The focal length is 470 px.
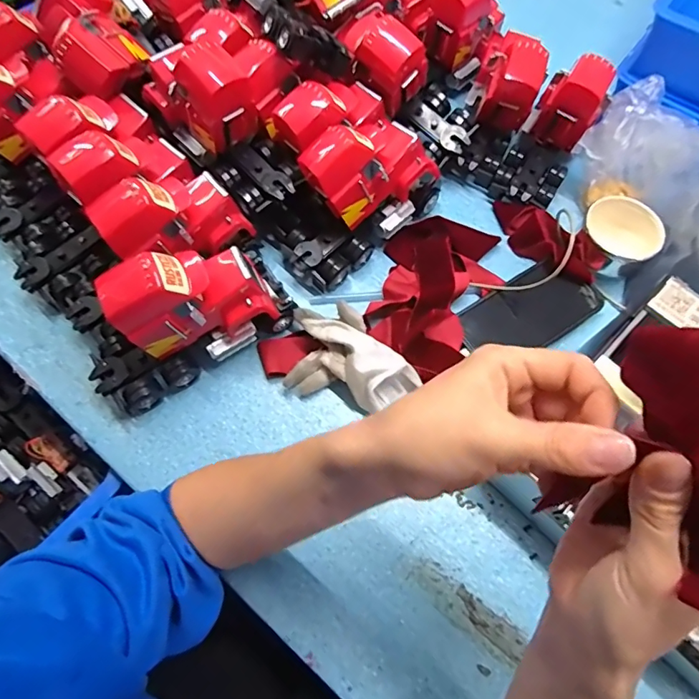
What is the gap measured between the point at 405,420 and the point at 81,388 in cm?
36.6

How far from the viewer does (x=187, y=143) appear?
50.4 centimetres

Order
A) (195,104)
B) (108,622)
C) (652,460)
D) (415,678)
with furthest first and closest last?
1. (195,104)
2. (415,678)
3. (108,622)
4. (652,460)

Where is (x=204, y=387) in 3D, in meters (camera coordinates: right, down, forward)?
(-0.142, 0.038, 0.461)

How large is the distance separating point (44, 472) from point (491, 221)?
1.900ft

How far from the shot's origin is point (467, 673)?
374 millimetres

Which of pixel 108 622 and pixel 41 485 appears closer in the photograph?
pixel 108 622

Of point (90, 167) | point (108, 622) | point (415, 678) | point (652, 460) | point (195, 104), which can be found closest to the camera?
point (652, 460)

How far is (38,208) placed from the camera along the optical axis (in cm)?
48.7

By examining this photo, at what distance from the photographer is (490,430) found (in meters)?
0.195

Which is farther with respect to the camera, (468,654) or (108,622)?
(468,654)

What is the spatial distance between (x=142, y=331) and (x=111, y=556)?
184 mm

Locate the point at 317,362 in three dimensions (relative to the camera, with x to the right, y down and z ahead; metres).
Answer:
(-0.031, 0.012, 0.461)

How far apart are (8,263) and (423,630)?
0.545 m

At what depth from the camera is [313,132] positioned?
46.3 cm

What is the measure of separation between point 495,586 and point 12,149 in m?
0.638

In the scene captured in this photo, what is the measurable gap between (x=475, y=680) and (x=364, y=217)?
427 millimetres

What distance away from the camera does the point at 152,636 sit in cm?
28.1

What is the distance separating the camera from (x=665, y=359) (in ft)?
0.570

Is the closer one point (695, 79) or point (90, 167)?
point (90, 167)

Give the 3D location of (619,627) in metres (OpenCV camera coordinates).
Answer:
(0.112, 0.116, 0.196)

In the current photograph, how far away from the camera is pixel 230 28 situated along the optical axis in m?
0.506

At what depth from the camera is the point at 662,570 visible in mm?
185
